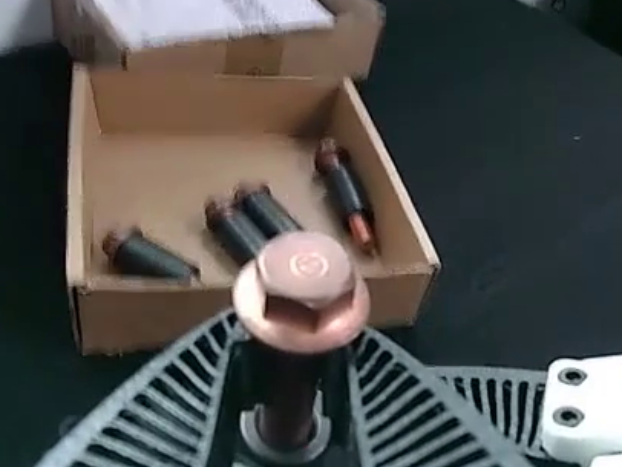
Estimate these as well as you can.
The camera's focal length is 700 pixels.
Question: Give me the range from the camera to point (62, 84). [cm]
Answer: 53 cm

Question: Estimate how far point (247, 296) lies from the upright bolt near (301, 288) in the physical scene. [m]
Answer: 0.01 m

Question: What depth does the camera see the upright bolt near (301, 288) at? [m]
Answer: 0.12 m

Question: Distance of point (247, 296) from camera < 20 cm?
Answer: Yes

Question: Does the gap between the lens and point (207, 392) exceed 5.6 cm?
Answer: Yes

